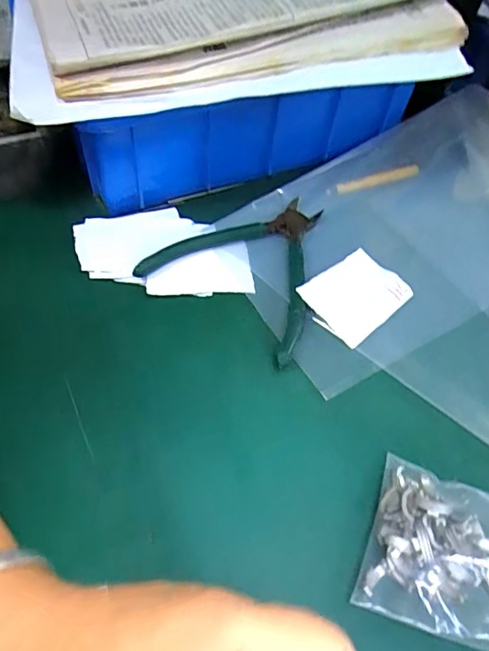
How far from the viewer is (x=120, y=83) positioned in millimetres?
302

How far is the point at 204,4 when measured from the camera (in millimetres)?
348

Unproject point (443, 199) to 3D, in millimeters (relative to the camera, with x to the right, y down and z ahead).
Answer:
(160, -101, 393)

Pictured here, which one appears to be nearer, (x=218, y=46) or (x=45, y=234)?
(x=218, y=46)

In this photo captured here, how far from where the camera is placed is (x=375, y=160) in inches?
16.35

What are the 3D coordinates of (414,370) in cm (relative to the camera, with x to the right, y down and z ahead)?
(10.8, 2.9, 31.2)

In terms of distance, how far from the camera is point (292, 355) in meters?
0.304

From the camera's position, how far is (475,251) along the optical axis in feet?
1.192

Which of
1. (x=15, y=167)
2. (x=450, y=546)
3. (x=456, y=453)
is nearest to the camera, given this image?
(x=450, y=546)

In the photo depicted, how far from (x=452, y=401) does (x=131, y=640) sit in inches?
9.44

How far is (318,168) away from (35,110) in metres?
0.217

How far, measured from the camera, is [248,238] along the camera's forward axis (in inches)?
14.33

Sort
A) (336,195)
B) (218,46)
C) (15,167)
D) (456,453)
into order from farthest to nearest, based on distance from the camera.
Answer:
(336,195) → (15,167) → (218,46) → (456,453)

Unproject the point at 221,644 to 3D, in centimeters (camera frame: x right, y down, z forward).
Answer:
(-0.6, 8.4, 12.9)

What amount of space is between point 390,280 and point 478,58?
259 mm

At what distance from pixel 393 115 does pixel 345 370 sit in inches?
9.49

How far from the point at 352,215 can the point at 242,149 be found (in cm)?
9.9

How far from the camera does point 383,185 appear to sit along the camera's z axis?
1.337 ft

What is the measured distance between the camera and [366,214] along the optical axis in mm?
382

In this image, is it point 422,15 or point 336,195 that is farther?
point 336,195

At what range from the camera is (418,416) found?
292 millimetres

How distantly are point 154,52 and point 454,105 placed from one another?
11.30 inches

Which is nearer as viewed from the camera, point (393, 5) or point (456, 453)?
point (456, 453)
